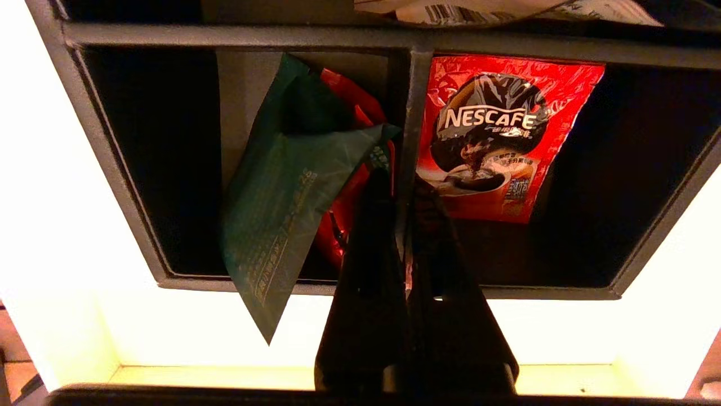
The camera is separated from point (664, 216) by 5.9 inches.
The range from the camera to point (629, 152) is 6.5 inches.
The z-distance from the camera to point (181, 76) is 6.5 inches.
